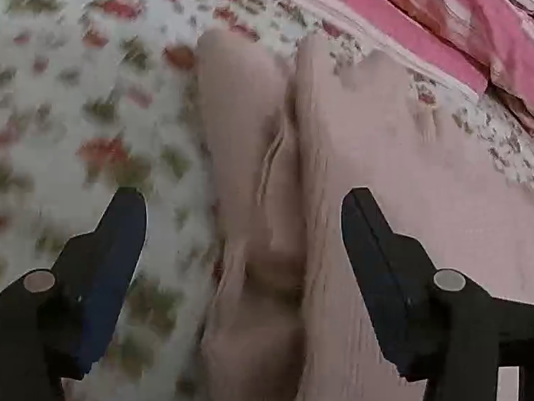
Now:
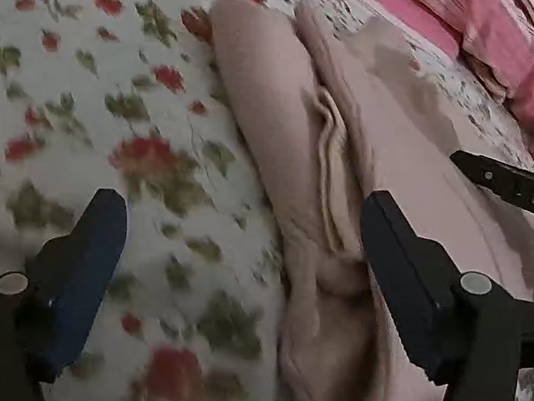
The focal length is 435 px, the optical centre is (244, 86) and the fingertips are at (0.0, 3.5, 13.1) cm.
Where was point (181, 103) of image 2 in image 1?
[147, 119]
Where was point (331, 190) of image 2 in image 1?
[267, 194]
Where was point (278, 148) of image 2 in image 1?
[231, 159]
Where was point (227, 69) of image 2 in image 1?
[201, 96]
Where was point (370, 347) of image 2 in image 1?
[298, 345]
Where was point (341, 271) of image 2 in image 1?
[276, 268]
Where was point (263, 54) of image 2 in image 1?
[231, 81]
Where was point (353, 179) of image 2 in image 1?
[296, 184]
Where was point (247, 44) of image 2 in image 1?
[218, 72]
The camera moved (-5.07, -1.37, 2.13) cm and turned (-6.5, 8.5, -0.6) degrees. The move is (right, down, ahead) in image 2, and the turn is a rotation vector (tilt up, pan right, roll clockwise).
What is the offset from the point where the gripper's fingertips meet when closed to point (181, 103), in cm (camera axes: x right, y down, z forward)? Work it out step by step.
In image 1: (147, 119)
Lens distortion: small
With the camera's turn undone = (147, 119) rotated by (6.5, -8.5, 0.6) degrees = (77, 68)
Shift in x = 77 - 181 = -104 px
Pixels from centre = 77 - 244 = -167 px
Depth = (focal length × move right - pixels from centre × move ahead) / shift = (435 × (-5.07) - (-167) × 2.13) / (-104) = (-2205.45 - (-355.71)) / (-104) = -1849.74 / (-104) = 17.8 cm
Right of the camera = (x - centre x) × depth / focal length = (181 - 244) × 17.8 / 435 = -2.6 cm
Down from the camera = (y - centre y) × depth / focal length = (103 - 86) × 17.8 / 435 = 0.7 cm
From the fingertips = (right, down, depth) - fingertips = (-2.6, 0.7, 17.8) - (0.0, 3.5, 13.1) = (-2.6, -2.8, 4.7) cm
Between the fingers? no
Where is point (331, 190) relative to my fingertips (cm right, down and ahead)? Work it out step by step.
In image 1: (267, 194)
Lens distortion: small
With the camera's turn undone = (267, 194) rotated by (6.5, -8.5, 0.6) degrees = (202, 143)
Shift in x = 202 - 331 = -129 px
Pixels from centre = 202 - 244 = -42 px
Depth = (focal length × move right - pixels from centre × move ahead) / shift = (435 × (-5.07) - (-42) × 2.13) / (-129) = (-2205.45 - (-89.46)) / (-129) = -2115.99 / (-129) = 16.4 cm
Right of the camera ≈ 3.4 cm
Down from the camera ≈ 4.1 cm
From the fingertips = (right, down, depth) - fingertips = (3.4, 4.1, 16.4) - (0.0, 3.5, 13.1) = (3.4, 0.6, 3.3) cm
Between the fingers? no
